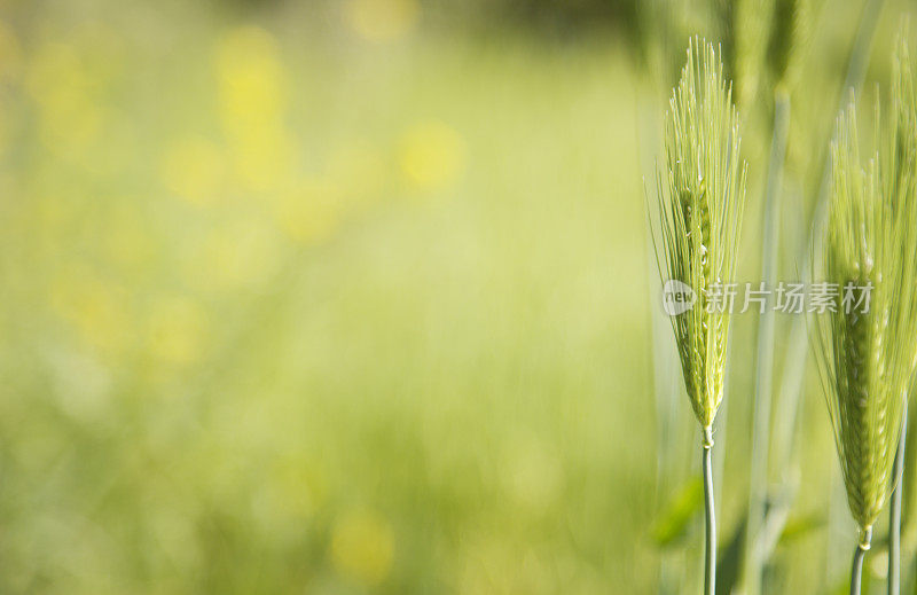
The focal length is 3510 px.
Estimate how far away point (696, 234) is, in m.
0.93
